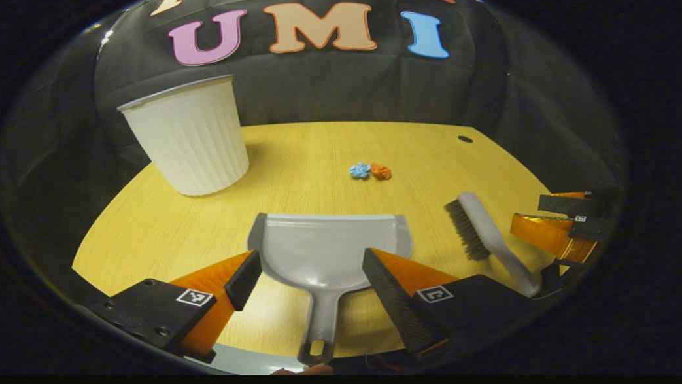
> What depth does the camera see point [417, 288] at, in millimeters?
Approx. 94 mm
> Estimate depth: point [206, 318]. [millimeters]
Approx. 59 mm
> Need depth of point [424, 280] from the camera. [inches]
Approx. 4.0 in
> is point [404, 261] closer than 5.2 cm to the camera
No
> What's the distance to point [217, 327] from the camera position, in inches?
Approx. 2.6 in
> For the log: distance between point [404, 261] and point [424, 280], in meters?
Approx. 0.027 m
